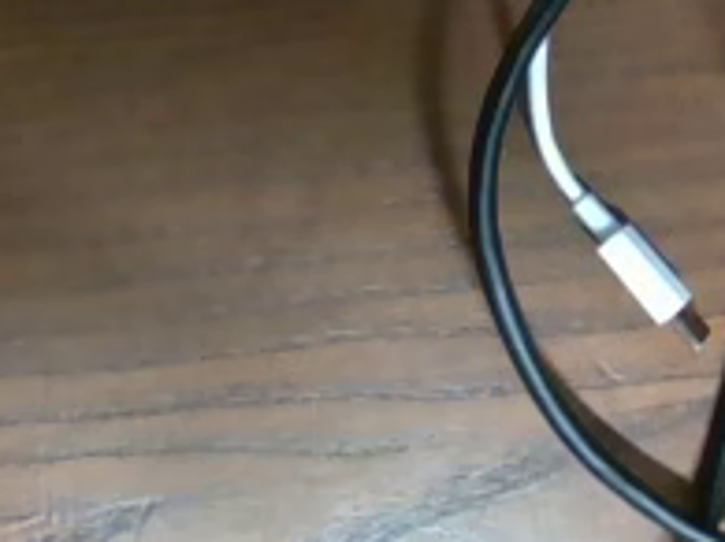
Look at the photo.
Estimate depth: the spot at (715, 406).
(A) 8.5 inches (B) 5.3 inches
A

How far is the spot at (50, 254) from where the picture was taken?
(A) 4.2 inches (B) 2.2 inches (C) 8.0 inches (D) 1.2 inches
C

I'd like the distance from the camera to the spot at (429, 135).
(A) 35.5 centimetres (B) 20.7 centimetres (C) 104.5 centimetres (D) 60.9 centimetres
B

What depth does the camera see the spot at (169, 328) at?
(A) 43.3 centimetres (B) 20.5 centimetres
B

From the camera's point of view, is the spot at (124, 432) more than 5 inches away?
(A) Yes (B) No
A

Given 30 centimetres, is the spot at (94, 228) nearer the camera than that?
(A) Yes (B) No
A

